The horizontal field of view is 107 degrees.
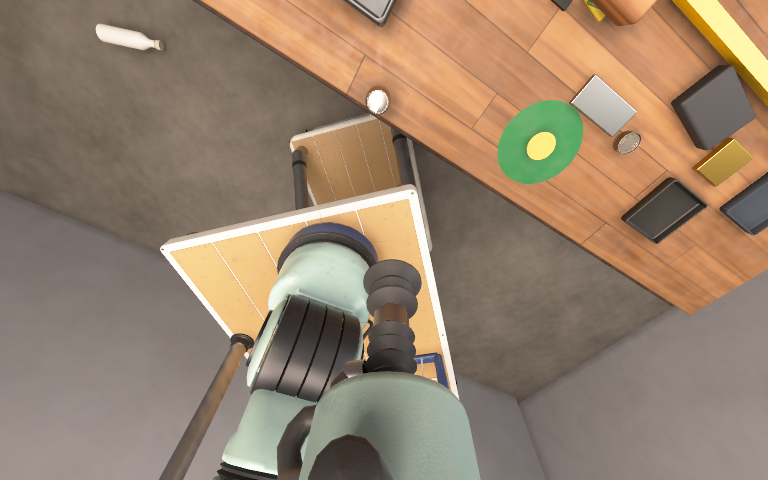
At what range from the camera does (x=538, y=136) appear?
0.61 m

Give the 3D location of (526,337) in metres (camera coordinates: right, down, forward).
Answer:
(1.023, 0.700, 2.072)

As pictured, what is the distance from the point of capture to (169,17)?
1.12 metres

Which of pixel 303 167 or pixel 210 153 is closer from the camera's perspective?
pixel 303 167

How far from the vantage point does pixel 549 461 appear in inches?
83.40

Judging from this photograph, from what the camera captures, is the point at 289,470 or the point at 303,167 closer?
the point at 289,470

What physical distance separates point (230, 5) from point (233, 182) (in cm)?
109.0

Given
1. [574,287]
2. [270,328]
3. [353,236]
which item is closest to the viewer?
[270,328]

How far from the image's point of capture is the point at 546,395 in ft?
7.72

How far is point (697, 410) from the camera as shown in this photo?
1592 mm

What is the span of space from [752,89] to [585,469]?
2.34 metres

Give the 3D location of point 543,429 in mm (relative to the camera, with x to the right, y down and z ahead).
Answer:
(1247, 1482, 2256)

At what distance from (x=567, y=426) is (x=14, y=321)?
3.17 metres

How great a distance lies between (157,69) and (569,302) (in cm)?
252.8

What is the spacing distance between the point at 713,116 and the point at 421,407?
0.87 metres

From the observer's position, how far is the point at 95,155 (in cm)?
141.1

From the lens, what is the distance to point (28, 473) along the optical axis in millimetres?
922

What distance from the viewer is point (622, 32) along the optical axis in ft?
1.72

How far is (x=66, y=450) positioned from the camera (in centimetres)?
99.6

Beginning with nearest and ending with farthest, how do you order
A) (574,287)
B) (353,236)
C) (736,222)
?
(353,236), (736,222), (574,287)

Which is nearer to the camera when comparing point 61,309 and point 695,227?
point 695,227

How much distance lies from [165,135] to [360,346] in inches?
60.95

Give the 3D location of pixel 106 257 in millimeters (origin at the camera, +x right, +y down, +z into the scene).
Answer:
(-1486, 94, 1545)
